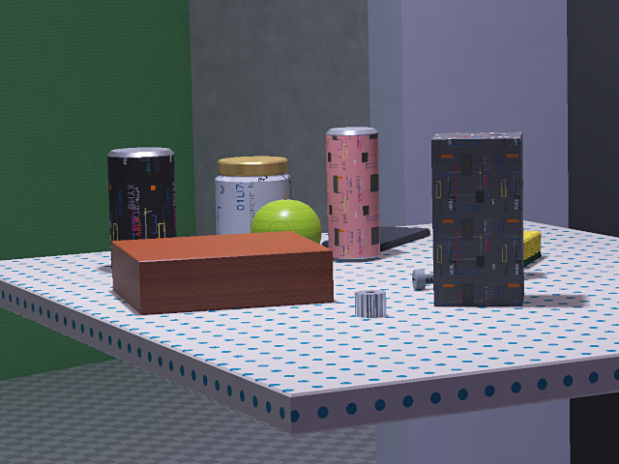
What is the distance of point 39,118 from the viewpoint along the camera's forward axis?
5447 mm

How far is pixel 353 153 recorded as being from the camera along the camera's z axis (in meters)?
2.037

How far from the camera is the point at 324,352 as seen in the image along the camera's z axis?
157.2 cm

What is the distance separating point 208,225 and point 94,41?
0.647 metres

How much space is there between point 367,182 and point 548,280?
0.237 metres

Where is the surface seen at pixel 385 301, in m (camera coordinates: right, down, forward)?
(0.065, 0.059, 1.730)

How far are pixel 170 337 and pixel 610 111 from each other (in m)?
0.874

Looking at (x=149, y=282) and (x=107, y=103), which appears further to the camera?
(x=107, y=103)

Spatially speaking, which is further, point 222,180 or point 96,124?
point 96,124

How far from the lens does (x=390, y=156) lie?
3.395 metres

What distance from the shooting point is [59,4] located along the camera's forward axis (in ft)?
17.936

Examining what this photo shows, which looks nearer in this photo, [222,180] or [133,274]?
[133,274]

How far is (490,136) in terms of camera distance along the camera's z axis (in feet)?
5.771

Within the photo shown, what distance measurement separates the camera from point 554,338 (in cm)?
160.6

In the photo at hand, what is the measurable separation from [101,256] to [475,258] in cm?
52.7

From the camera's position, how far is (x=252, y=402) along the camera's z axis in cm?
147.6

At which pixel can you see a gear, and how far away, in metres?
[370,304], 1.722 metres

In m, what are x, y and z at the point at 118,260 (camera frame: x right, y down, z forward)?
(-0.175, 0.026, 1.863)

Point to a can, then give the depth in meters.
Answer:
[353,194], 2.043 meters
